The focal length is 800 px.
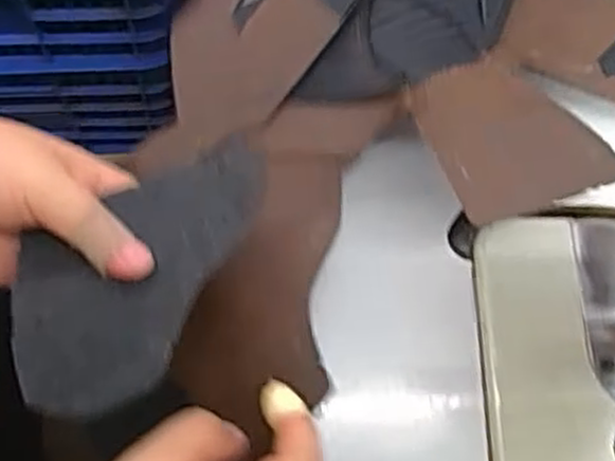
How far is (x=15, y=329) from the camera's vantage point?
13.14 inches

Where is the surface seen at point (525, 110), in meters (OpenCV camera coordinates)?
(0.102, -0.057, 0.380)

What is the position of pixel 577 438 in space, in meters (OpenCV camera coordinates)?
(0.131, 0.101, 0.416)

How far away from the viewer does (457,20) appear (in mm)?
420

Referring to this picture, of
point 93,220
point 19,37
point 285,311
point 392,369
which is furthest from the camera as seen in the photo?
point 19,37

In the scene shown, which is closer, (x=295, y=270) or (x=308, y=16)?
(x=295, y=270)

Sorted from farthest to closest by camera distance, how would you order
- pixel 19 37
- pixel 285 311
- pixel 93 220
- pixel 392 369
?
pixel 19 37, pixel 392 369, pixel 285 311, pixel 93 220

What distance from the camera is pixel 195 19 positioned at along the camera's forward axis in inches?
17.91

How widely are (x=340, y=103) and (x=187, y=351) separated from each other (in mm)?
150

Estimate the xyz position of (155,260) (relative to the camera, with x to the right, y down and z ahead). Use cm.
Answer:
(-6.5, 1.3, 33.5)

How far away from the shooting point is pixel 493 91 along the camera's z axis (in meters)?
0.386

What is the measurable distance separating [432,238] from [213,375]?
0.137m

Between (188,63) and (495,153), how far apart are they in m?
0.177

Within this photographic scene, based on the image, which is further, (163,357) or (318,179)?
(318,179)

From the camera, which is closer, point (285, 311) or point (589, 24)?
point (285, 311)

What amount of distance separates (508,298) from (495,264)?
1.8 cm

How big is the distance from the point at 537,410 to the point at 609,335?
0.054 metres

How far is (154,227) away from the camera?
1.137 ft

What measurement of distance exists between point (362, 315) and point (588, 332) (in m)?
0.114

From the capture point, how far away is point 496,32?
42.4 centimetres

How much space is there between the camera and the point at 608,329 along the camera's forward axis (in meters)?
0.425

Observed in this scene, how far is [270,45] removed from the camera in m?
0.434

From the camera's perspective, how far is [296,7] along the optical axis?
1.433ft
